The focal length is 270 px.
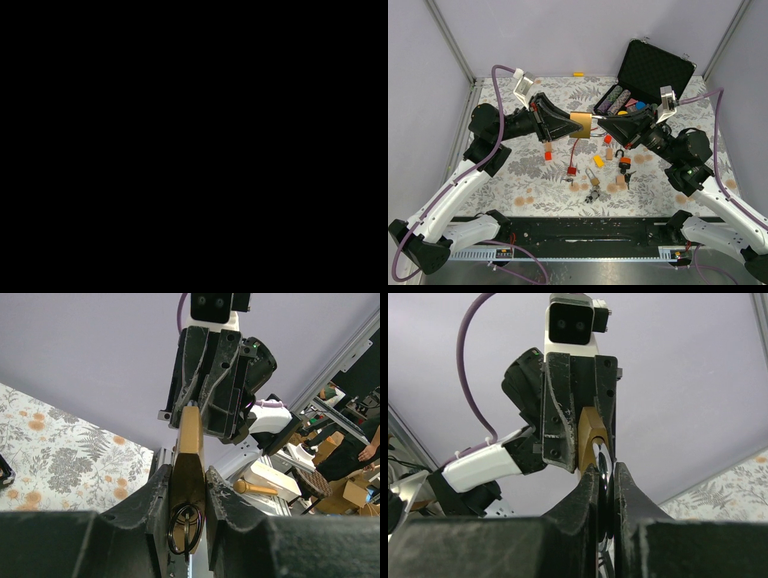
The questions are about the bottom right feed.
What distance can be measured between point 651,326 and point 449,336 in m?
0.52

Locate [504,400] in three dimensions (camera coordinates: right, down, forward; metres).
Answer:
(-0.194, -0.094, 0.756)

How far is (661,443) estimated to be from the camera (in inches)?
32.83

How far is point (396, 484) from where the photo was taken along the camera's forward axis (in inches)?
30.78

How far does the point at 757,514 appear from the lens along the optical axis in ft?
1.95

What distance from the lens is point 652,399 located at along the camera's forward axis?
0.79 metres

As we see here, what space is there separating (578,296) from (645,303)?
0.53 m

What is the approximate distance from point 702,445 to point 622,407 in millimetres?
300

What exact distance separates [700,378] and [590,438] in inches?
29.03

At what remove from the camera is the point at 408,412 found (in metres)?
0.75

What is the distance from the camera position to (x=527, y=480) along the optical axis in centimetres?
83.4

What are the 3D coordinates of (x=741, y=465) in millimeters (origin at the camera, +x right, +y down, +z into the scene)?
(491, 89, 770)

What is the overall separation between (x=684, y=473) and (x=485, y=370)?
2.198ft

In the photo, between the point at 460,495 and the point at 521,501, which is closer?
the point at 460,495

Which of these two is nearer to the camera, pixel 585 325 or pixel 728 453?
pixel 585 325

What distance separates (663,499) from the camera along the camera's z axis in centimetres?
88.8

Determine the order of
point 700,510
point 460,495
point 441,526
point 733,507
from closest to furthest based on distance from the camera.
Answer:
point 441,526, point 460,495, point 733,507, point 700,510

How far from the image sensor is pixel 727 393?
80.2 centimetres

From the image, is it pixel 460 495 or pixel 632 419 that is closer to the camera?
pixel 460 495

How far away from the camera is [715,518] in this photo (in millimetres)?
652

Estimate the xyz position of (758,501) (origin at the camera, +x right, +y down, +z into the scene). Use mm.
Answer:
(444, 163, 624)

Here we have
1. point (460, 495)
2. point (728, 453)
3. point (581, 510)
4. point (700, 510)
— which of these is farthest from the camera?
point (728, 453)

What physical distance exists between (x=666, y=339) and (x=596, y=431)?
68.2cm
